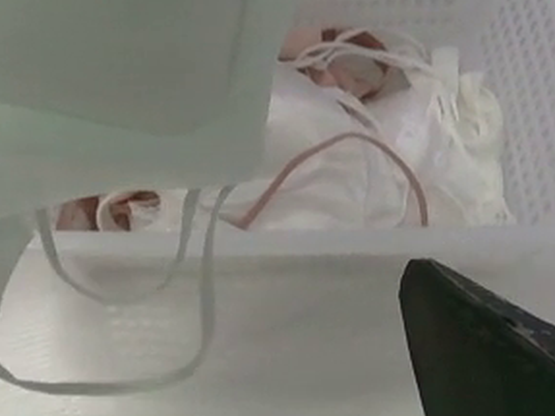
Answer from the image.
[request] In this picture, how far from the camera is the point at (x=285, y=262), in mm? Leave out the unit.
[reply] 487
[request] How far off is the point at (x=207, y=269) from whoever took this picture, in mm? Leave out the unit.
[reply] 456
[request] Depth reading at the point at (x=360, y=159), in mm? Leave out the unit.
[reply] 445
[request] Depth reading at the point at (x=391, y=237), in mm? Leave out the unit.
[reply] 382
